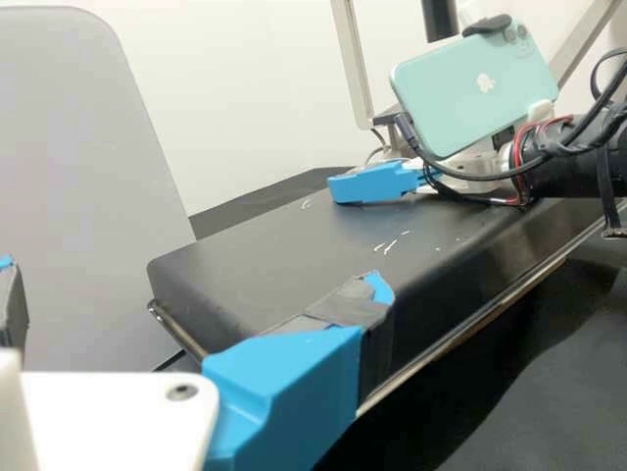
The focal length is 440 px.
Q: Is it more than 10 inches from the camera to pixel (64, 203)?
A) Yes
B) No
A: A)
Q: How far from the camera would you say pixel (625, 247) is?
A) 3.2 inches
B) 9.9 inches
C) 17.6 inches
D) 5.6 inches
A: C)
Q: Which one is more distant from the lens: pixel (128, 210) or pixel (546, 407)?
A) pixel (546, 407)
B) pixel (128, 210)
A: B)
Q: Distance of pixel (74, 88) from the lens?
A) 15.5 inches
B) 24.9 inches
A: A)
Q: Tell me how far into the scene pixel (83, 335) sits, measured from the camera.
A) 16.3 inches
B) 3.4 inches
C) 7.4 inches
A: A)
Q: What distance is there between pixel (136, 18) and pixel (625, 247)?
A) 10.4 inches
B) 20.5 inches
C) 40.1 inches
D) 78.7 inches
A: C)
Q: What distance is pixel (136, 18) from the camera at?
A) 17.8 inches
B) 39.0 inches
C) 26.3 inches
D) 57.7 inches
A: B)
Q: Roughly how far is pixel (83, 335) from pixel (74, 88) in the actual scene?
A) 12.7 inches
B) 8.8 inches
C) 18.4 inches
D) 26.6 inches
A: B)
